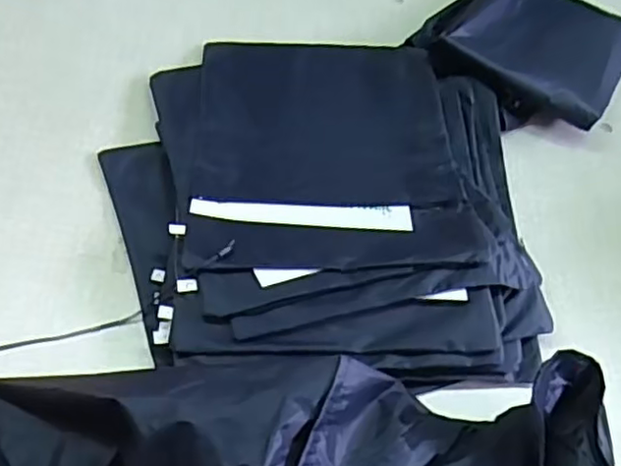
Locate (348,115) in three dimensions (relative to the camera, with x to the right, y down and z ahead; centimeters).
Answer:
(4.2, -12.9, 72.8)

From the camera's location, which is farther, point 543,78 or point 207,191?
point 543,78

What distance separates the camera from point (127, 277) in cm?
60.2

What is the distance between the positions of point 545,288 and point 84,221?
0.456 m

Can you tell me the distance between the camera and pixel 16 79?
2.481ft

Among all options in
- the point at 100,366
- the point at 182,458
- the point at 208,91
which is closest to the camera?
the point at 182,458

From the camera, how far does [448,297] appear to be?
57.3 centimetres

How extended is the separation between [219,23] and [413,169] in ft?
1.100

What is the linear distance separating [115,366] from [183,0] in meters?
0.525

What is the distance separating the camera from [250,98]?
0.731 metres

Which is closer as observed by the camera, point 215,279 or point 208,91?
point 215,279

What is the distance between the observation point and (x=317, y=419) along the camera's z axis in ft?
1.458

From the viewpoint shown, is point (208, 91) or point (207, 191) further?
point (208, 91)

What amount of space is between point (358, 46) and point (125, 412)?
560 millimetres

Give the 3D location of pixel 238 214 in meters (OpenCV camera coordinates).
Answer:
(-0.067, -0.017, 0.611)

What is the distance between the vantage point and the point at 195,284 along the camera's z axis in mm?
566

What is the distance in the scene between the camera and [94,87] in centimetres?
75.6

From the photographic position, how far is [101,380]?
1.686 feet

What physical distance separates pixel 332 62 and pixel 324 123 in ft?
0.386

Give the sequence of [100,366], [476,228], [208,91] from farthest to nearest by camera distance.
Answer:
[208,91] > [476,228] > [100,366]

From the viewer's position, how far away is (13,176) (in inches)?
26.47

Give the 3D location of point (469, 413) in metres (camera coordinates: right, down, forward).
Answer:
(0.132, 0.151, 0.551)

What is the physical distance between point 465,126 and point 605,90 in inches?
6.94
